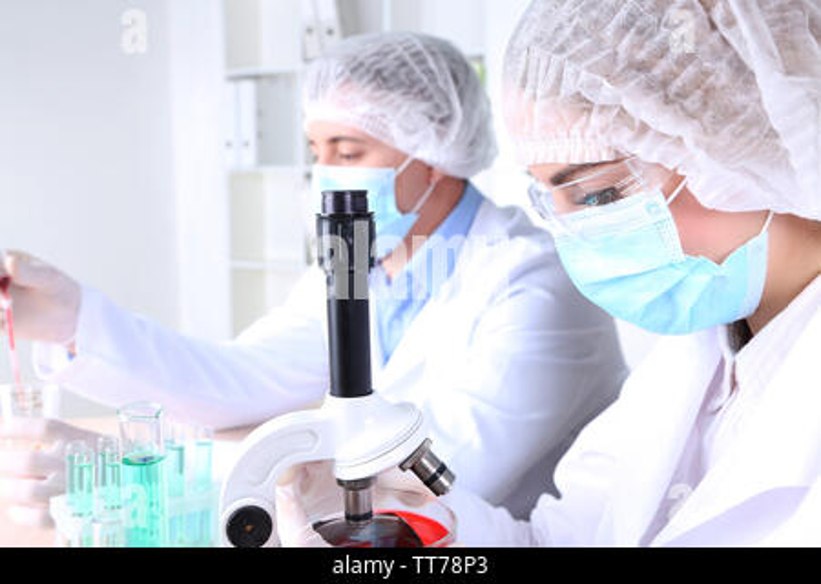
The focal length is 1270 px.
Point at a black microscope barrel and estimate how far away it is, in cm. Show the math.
Pixel: (347, 289)
Opposite edges: (343, 192), (351, 396)
Size in the image = sqrt((351 - 343)^2 + (396 - 192)^2) = 204 px
Physical size: about 12.5 cm
Depth = focal length * physical size / size in the image = 1270 * 12.5 / 204 = 77.8 cm
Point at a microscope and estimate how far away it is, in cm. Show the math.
Pixel: (343, 409)
Opposite edges: (278, 544), (365, 194)
Size in the image = sqrt((365 - 278)^2 + (544 - 194)^2) = 361 px
Physical size: about 22.7 cm
Depth = focal length * physical size / size in the image = 1270 * 22.7 / 361 = 79.9 cm
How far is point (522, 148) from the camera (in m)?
1.042
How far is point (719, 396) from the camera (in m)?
1.145
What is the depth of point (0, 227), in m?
0.927
